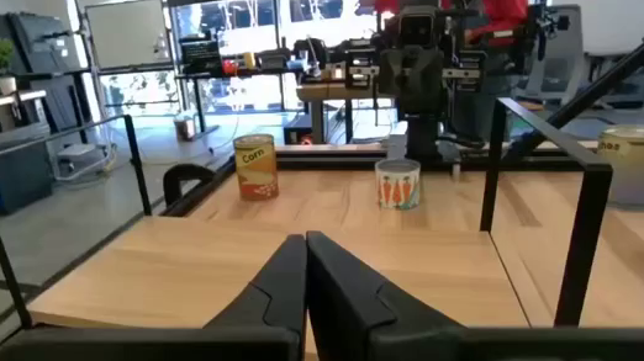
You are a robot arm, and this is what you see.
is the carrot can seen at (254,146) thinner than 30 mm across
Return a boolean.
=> false
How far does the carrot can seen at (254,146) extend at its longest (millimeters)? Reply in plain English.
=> It measures roughly 106 mm.
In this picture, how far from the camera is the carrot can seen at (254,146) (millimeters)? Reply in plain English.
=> Depth: 628 mm.
